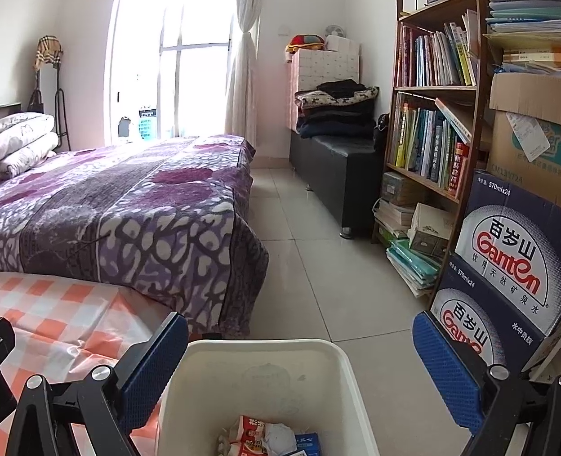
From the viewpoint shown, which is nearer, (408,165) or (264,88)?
(408,165)

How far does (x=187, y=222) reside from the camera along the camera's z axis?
1.602ft

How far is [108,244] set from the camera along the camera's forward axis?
46.2 cm

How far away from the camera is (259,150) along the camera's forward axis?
239.9 centimetres

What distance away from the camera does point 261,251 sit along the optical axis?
550mm

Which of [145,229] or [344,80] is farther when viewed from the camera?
[344,80]

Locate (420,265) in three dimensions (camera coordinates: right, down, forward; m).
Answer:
(0.413, 0.110, 0.742)

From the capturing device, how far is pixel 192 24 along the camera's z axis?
6.356 ft

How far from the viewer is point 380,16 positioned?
53.22 inches

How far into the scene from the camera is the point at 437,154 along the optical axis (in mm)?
760

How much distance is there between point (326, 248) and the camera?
112.9 cm

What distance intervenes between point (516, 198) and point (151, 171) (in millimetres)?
983

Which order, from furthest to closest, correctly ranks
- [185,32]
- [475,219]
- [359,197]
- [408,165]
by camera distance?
1. [185,32]
2. [359,197]
3. [408,165]
4. [475,219]

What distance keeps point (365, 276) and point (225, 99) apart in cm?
193.4

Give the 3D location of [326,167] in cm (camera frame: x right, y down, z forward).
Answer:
(22.3, -29.6, 132.8)

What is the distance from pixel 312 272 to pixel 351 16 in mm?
2162

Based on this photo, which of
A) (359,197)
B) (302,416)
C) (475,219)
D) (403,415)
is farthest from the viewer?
(359,197)

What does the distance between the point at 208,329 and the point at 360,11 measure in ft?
7.660

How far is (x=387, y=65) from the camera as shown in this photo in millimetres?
1380

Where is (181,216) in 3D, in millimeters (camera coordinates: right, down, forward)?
(-185, -21, 496)

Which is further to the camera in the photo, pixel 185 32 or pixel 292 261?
pixel 185 32

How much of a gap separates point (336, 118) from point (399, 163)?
778mm

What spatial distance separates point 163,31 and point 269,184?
181.9 centimetres
